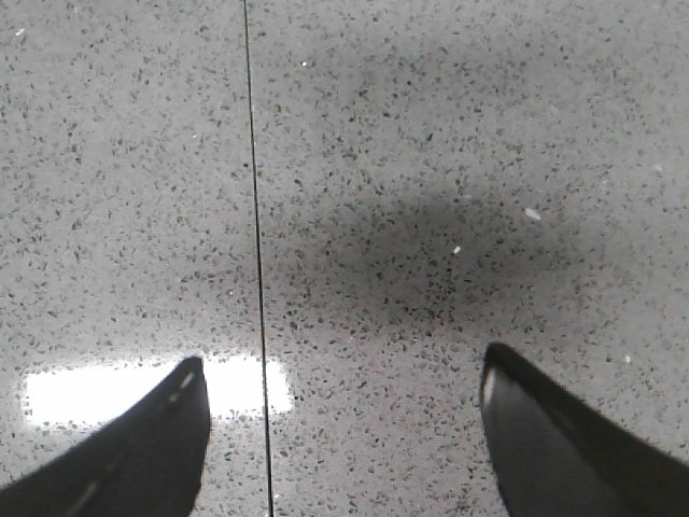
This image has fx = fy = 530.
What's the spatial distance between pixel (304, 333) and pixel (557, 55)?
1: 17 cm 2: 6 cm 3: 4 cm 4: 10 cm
1
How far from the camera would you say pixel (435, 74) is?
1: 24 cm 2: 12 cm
1
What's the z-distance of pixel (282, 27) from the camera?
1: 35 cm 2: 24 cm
2
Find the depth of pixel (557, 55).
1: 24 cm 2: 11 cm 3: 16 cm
1
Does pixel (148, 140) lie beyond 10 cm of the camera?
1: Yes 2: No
1
